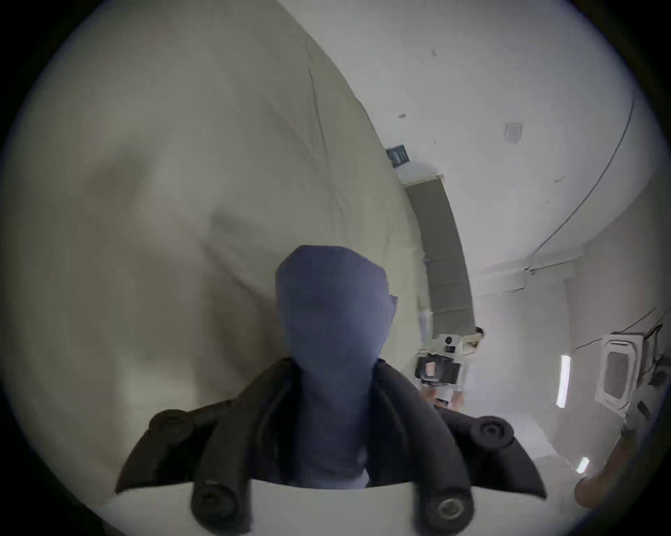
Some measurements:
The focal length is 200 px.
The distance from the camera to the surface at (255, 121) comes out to 15.8 centimeters.
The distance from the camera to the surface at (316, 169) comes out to 25.2 centimeters.
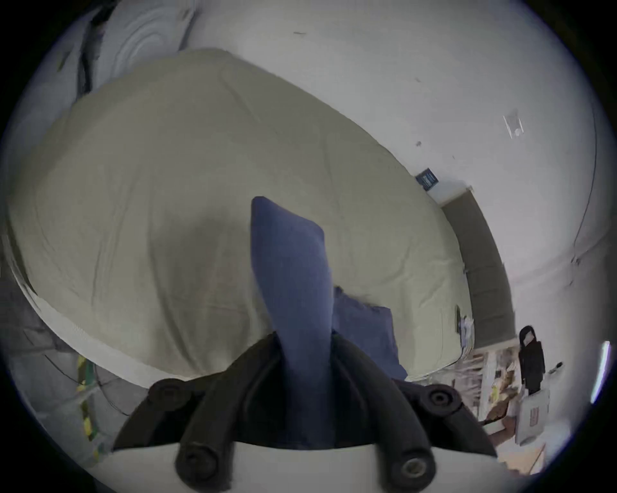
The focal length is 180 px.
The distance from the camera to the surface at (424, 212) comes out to 83.7 centimeters.
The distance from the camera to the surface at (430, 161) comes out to 101.8 centimeters.
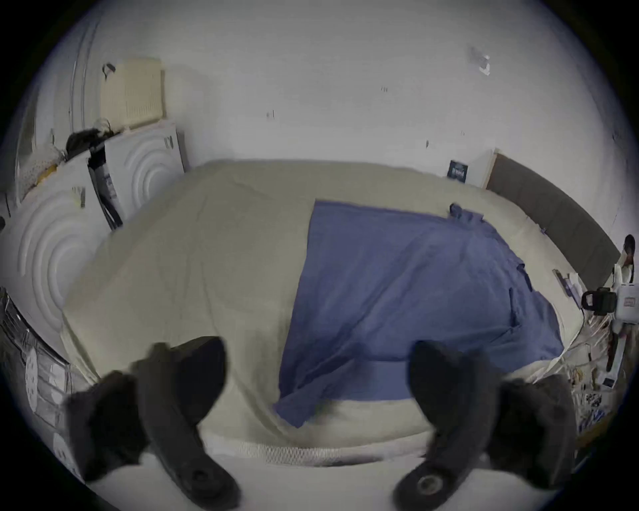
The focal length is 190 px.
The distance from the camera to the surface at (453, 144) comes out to 92.0 centimeters.
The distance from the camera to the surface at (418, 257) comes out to 36.2 centimeters.
